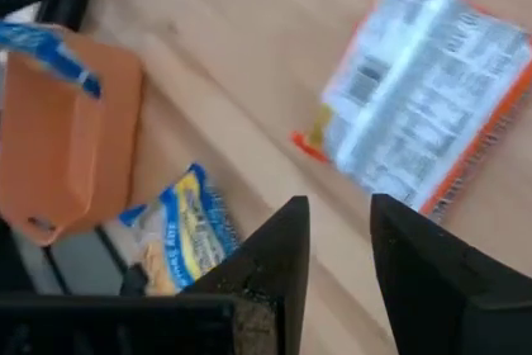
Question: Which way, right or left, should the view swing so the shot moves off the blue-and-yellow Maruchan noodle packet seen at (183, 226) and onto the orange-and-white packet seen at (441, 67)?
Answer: right

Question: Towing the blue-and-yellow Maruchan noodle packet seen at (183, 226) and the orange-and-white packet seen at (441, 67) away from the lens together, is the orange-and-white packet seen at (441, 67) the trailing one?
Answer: yes

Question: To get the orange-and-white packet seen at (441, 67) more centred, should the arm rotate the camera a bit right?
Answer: yes

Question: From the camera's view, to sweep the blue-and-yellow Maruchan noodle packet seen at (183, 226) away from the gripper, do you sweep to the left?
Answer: yes

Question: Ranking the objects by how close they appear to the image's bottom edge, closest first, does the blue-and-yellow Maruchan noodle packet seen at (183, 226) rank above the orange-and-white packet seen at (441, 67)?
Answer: yes

